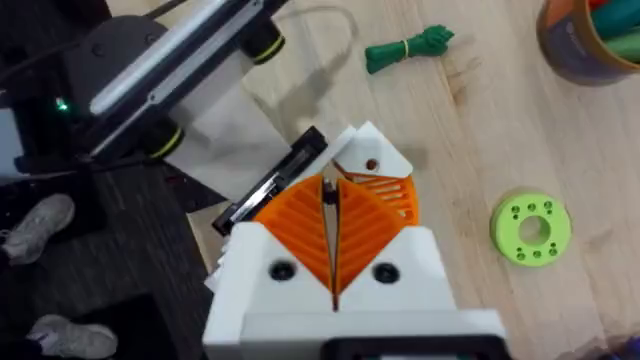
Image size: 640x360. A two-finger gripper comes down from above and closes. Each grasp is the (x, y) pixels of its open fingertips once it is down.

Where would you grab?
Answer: [[402, 33], [410, 67]]

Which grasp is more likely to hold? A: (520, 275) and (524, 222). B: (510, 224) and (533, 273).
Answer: A

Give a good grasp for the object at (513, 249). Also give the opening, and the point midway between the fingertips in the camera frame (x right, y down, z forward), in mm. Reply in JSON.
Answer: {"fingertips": [[507, 267], [527, 226]], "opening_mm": 56, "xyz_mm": [236, 88, 448]}

